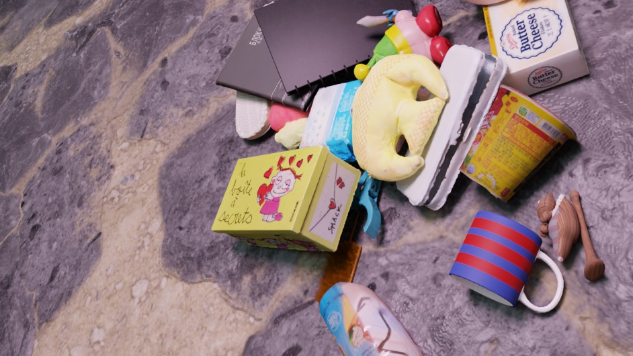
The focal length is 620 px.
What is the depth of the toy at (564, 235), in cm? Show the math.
Endpoints: (560, 193), (591, 281)
True span ≈ 9.9 cm
Apparent span = sqrt((591 - 560)^2 + (281 - 193)^2) = 93 px
Distance = focal length * true span / apparent span = 620 * 9.9 / 93 = 66.0 cm
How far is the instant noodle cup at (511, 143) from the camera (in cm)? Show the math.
Endpoints: (543, 106), (483, 187)
True span ≈ 11.7 cm
Apparent span = sqrt((543 - 483)^2 + (187 - 106)^2) = 101 px
Distance = focal length * true span / apparent span = 620 * 11.7 / 101 = 71.8 cm
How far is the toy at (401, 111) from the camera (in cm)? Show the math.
Endpoints: (399, 54), (399, 181)
True span ≈ 16.4 cm
Apparent span = 181 - 54 = 127 px
Distance = focal length * true span / apparent span = 620 * 16.4 / 127 = 80.1 cm
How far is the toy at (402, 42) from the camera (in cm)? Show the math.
Endpoints: (355, 66), (451, 45)
True span ≈ 14.1 cm
Apparent span = sqrt((451 - 355)^2 + (66 - 45)^2) = 98 px
Distance = focal length * true span / apparent span = 620 * 14.1 / 98 = 89.2 cm
